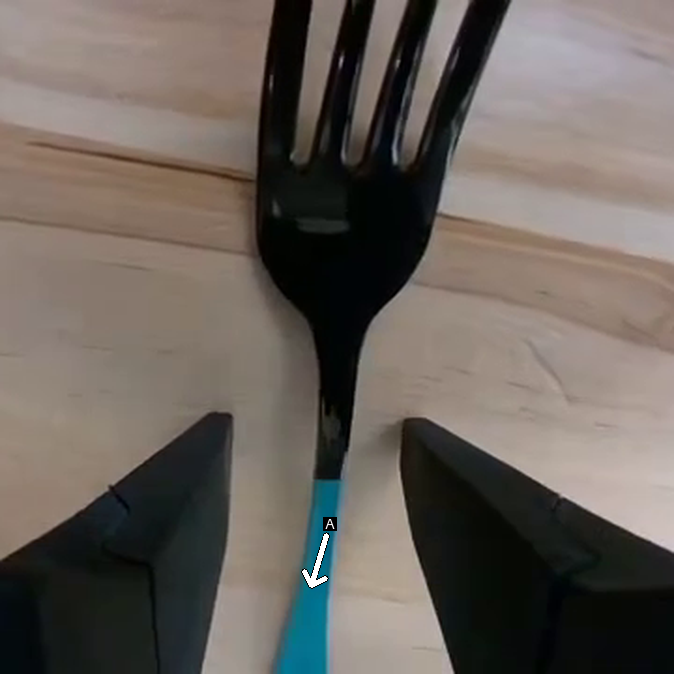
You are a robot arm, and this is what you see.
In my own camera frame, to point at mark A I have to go down.
